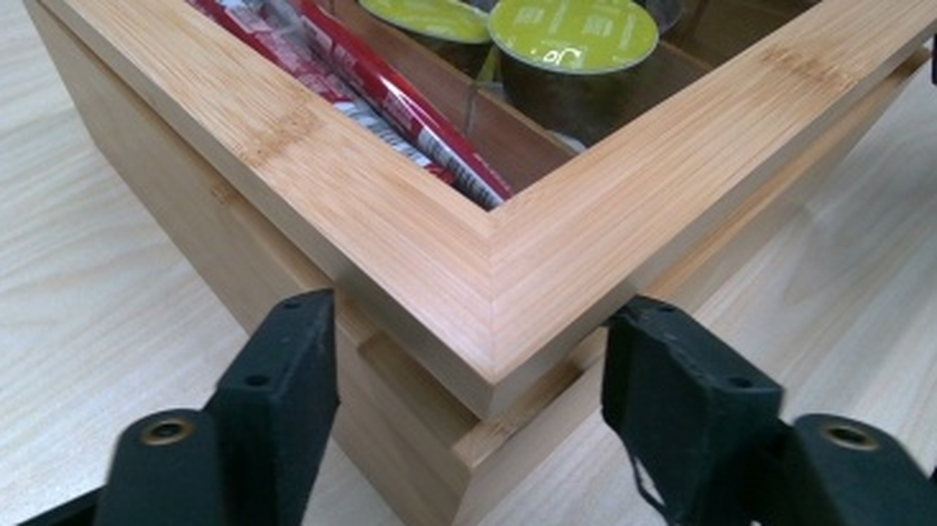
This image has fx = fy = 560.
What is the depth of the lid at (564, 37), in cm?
17.5
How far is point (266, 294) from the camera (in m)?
0.135
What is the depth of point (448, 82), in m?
0.165
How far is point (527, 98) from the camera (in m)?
0.180
